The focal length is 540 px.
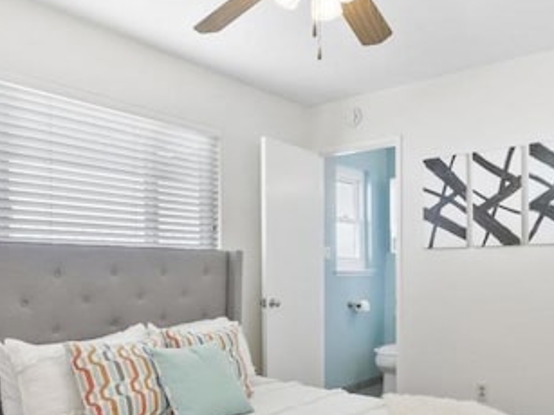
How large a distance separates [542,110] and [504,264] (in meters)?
0.97

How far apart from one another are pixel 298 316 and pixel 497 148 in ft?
5.74

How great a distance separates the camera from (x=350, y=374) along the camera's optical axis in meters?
4.76

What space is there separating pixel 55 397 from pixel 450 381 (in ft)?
8.36

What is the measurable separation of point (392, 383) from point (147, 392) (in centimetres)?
290

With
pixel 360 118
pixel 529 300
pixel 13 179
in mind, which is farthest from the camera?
pixel 360 118

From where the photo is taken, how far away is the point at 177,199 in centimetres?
343

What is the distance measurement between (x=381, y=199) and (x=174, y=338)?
10.6 feet

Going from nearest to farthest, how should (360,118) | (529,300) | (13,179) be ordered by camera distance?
(13,179) < (529,300) < (360,118)

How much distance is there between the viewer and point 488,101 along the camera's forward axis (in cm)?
356

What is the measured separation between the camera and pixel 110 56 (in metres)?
3.15

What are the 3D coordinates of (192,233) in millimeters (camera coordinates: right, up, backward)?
(-542, -183, -3504)

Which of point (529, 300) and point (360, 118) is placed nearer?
point (529, 300)

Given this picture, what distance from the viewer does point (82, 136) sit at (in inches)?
117

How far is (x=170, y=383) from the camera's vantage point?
213 centimetres

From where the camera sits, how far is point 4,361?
2.19m

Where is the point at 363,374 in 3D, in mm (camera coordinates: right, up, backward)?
(823, -1586, -4914)

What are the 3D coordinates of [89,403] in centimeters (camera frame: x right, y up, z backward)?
(-70, -74, -198)

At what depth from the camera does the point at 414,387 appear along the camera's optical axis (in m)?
3.65

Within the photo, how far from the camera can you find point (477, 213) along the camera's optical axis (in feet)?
11.6

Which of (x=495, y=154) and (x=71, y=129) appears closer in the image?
(x=71, y=129)

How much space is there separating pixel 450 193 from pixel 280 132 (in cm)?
137
